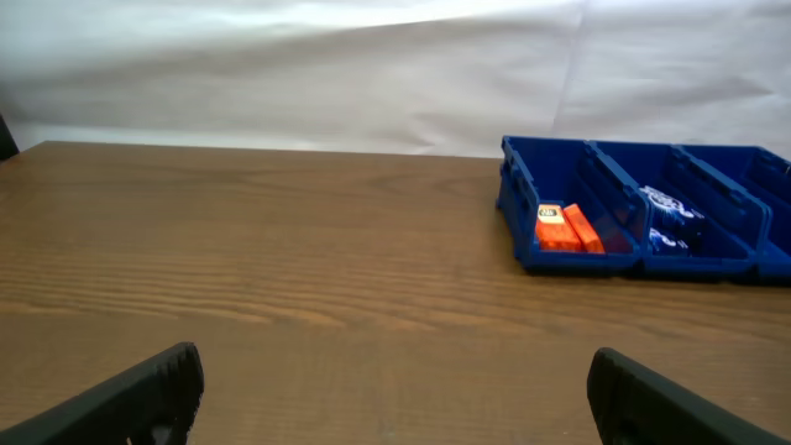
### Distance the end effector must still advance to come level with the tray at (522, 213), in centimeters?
~28.1 centimeters

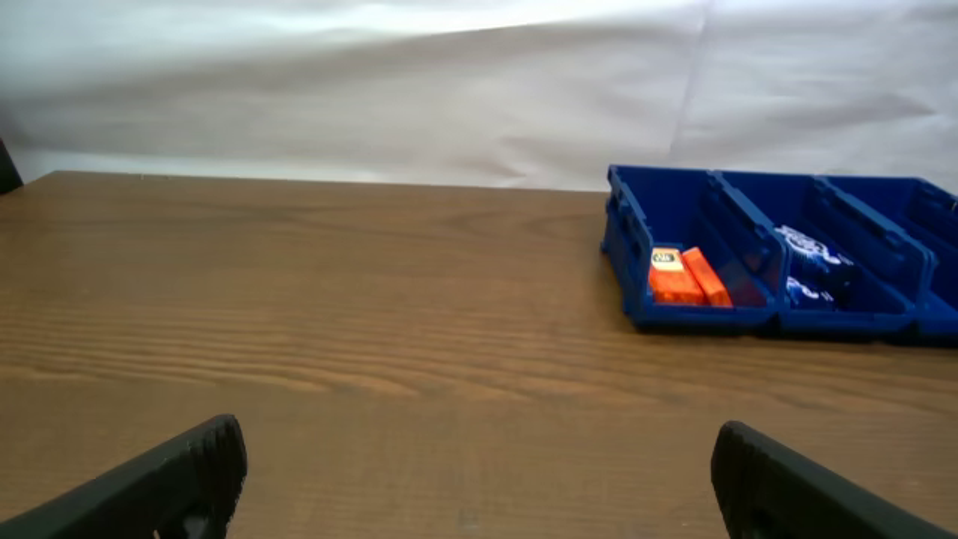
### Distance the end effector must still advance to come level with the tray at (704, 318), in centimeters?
~24.9 centimeters

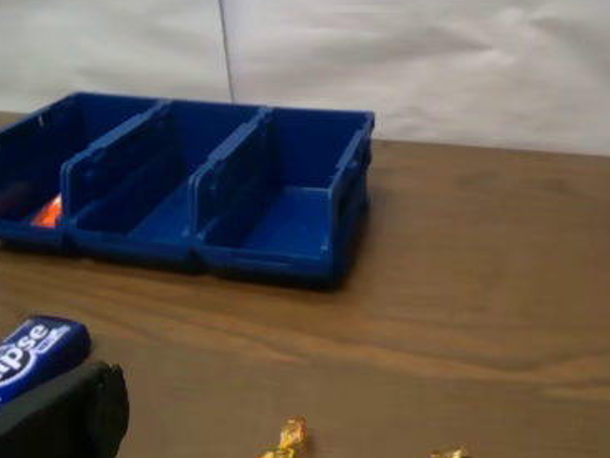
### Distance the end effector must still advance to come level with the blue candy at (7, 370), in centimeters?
~13.0 centimeters

